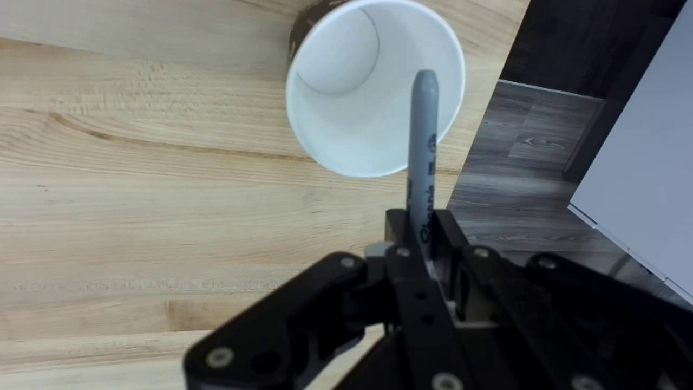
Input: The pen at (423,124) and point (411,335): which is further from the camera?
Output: The pen at (423,124)
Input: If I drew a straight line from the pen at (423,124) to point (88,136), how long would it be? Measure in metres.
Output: 0.236 metres
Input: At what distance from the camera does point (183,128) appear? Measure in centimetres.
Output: 28.2 centimetres
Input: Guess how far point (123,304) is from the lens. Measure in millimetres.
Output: 349 millimetres
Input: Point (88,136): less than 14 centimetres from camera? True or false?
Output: False
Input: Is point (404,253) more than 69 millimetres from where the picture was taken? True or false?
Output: True
